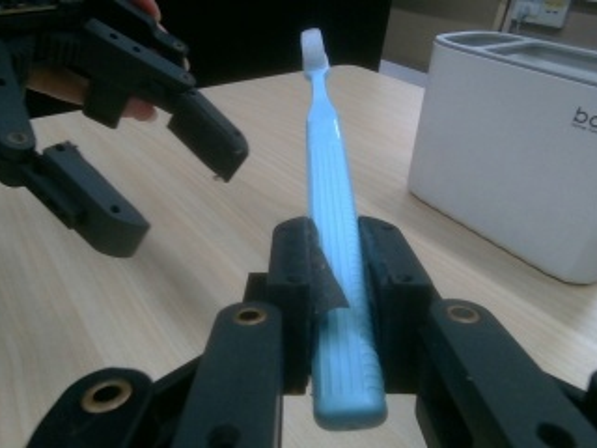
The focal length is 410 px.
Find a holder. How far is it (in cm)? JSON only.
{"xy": [543, 157], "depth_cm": 22.0}
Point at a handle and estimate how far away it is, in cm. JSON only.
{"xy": [325, 157], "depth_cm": 10.8}
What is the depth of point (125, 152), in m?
0.35
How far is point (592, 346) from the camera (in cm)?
20.3
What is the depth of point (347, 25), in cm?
134.3
